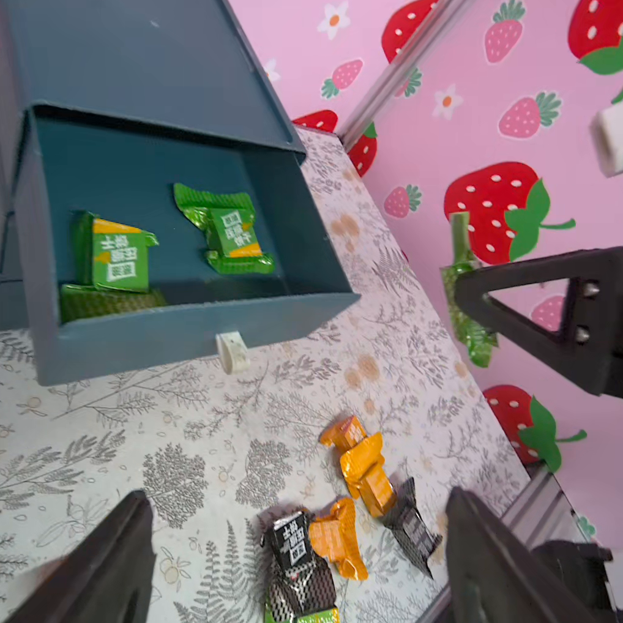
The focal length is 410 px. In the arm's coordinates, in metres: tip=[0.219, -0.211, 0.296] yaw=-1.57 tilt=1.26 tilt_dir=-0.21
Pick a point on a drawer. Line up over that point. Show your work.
Drawer: at (111, 182)
Going straight down, the gripper lands at: (73, 610)
Gap right in the picture ≈ -0.074 m (measured parallel to the ground, though from here the point appears right of the landing spot)
Gap up in the picture ≈ 0.192 m
Picture right, in the arm's axes = (cos(yaw), sin(yaw)) = (cos(-1.57), sin(-1.57)) = (0.001, -1.000)
Picture up, in the arm's axes = (-sin(yaw), cos(yaw)) = (1.000, 0.001)
Move = gap right × picture right + gap up × picture up = -0.074 × (0.001, -1.000) + 0.192 × (1.000, 0.001) = (0.192, 0.074) m
Target = tip + move = (0.219, -0.211) + (0.192, 0.074) = (0.411, -0.137) m
Distance to move = √(0.192² + 0.074²) = 0.206 m
Lined up before moving (within 0.02 m)? 0.206 ≥ 0.02, so no
